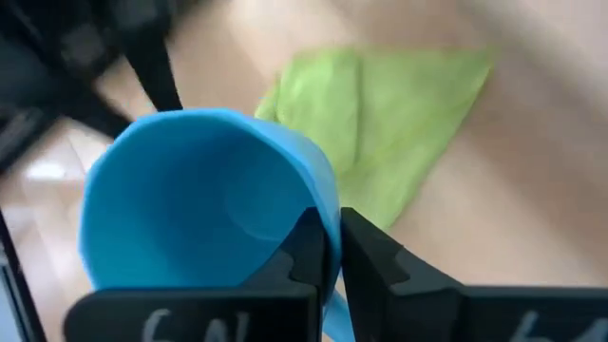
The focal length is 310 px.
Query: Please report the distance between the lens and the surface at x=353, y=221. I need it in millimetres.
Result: 94 millimetres.
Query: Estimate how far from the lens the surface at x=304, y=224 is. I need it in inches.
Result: 3.6 inches.
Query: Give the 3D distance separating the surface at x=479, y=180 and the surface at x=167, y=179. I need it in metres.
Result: 0.221 metres.
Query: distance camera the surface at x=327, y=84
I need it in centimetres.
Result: 26.2 centimetres.
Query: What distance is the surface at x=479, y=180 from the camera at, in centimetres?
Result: 23.8 centimetres.
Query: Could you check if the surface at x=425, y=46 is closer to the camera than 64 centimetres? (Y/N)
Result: Y.
